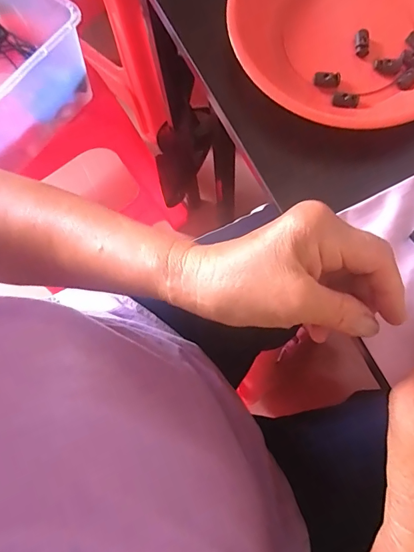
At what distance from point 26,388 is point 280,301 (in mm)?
138

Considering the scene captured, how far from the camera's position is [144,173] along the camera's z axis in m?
0.83

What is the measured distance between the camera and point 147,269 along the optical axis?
253 millimetres

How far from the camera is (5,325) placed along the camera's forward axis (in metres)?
0.23

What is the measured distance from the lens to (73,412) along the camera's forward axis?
0.707 ft

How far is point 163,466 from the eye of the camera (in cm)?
24.0

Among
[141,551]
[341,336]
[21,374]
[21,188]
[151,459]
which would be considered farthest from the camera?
[341,336]

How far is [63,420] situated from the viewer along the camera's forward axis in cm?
20.9

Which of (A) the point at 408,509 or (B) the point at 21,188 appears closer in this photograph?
(A) the point at 408,509

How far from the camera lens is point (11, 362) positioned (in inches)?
8.46

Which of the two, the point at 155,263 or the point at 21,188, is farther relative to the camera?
the point at 21,188

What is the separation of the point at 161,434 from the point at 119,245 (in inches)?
4.89

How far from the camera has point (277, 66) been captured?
332 millimetres

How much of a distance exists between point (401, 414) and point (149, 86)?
1039mm

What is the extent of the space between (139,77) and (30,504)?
3.450 feet

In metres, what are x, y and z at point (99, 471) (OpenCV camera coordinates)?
(-0.054, 0.100, 0.205)

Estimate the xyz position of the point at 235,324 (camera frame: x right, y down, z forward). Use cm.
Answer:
(1.7, 2.9, 24.0)

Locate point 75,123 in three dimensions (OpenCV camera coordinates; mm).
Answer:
(-212, -244, 691)

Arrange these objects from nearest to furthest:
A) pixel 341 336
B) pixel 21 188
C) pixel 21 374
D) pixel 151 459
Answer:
pixel 21 374 → pixel 151 459 → pixel 21 188 → pixel 341 336

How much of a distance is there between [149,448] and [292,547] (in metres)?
0.23

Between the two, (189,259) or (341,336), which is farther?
(341,336)

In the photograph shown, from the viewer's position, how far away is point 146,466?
228mm

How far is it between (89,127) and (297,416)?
0.57m
